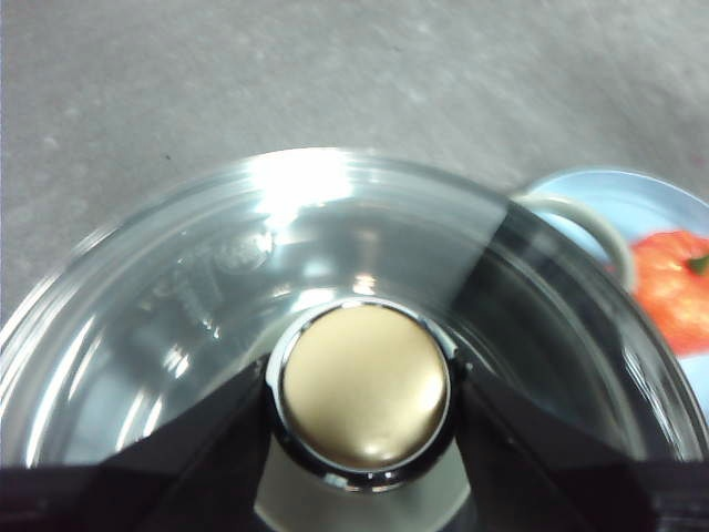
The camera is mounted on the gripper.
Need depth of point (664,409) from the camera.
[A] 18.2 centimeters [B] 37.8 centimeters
A
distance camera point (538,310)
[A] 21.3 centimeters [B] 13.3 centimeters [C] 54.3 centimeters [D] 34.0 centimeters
A
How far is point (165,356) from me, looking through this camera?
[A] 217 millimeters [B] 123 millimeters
A
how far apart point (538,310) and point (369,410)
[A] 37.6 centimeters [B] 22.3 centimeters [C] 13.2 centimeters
C
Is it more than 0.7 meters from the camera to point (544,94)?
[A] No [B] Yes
A
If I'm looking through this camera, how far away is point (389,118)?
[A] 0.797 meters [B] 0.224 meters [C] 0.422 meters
C
